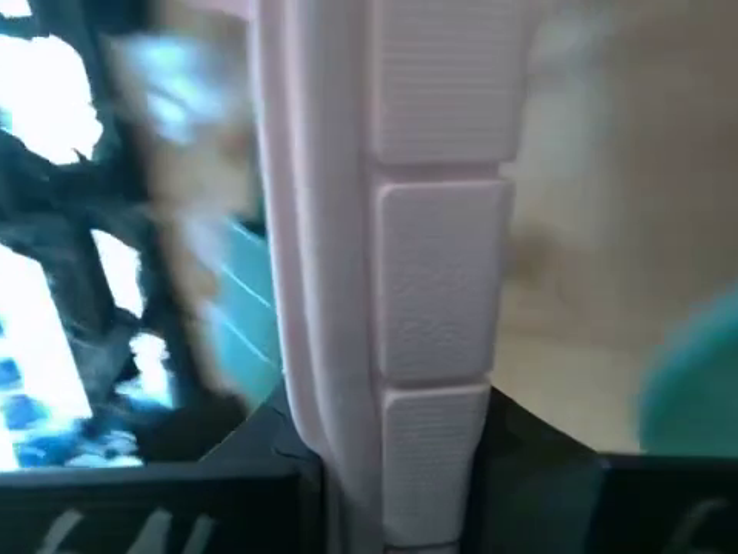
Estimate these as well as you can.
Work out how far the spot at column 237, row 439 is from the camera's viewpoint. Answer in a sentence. The distance from the camera to the spot at column 237, row 439 is 6.3 centimetres.
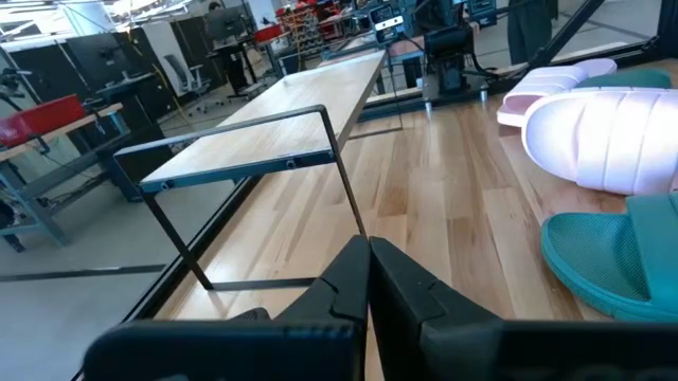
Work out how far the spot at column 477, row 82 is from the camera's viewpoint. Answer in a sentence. The distance from the camera to the spot at column 477, row 82 is 68.6 centimetres.
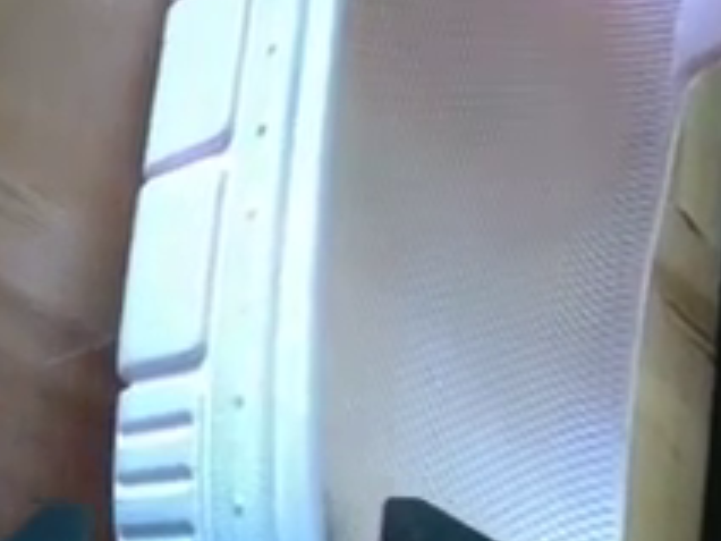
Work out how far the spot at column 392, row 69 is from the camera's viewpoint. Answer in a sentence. The distance from the camera to the spot at column 392, row 69 is 16.1 centimetres.
